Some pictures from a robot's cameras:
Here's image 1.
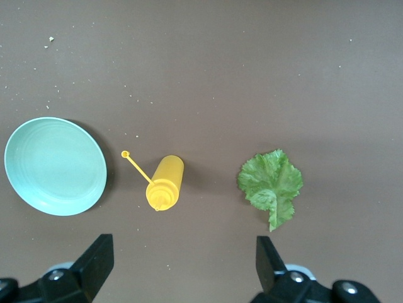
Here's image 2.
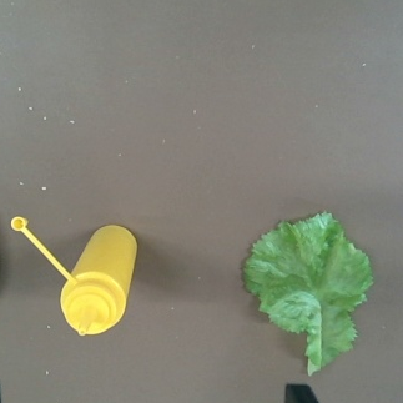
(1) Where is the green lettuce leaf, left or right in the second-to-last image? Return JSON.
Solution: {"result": "right"}
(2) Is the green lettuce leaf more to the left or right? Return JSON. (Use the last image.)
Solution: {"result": "right"}
